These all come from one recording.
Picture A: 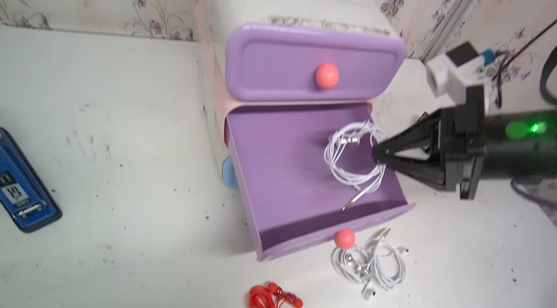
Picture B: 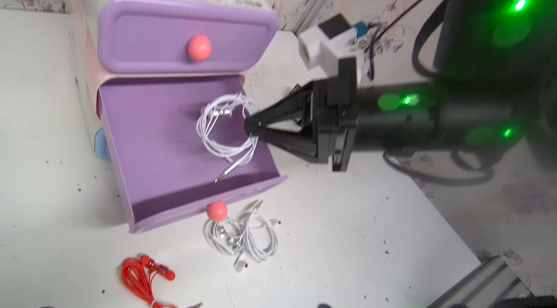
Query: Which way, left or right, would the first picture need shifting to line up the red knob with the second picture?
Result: left
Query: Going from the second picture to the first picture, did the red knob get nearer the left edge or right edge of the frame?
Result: right edge
